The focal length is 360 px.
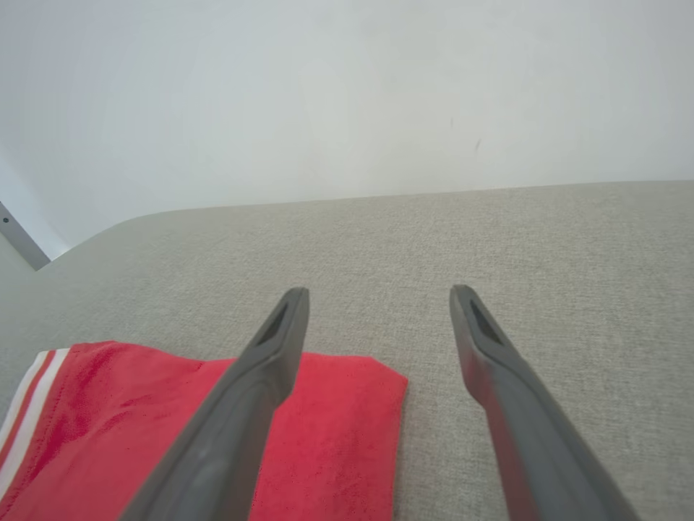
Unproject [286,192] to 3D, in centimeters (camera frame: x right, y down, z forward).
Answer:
(-10.5, -12.0, 66.1)

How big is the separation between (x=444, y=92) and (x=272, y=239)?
1.017ft

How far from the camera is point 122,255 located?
0.460m

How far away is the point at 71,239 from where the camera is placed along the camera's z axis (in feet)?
3.104

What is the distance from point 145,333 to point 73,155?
71.2cm

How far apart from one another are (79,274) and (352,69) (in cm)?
43.2

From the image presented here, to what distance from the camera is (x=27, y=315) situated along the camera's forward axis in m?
0.380

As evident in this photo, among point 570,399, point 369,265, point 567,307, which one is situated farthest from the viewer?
point 369,265

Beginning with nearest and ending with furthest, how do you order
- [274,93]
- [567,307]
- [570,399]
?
1. [570,399]
2. [567,307]
3. [274,93]

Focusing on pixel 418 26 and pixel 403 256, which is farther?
pixel 418 26

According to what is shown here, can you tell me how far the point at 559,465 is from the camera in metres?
0.055

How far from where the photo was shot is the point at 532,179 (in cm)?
48.7

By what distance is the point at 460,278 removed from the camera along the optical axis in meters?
0.238

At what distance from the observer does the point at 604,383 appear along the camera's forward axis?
14.4 cm

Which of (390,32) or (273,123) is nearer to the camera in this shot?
(390,32)

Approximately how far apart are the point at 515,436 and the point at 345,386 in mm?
120

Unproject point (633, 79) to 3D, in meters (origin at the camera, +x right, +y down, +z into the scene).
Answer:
(0.338, -0.217, 0.390)

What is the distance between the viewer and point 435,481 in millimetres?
135

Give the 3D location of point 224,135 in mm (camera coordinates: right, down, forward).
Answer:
(-207, -212, 652)

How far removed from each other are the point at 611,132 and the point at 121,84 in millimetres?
779

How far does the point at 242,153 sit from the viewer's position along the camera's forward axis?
0.653 meters

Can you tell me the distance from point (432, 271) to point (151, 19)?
0.625 meters

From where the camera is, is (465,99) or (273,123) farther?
(273,123)
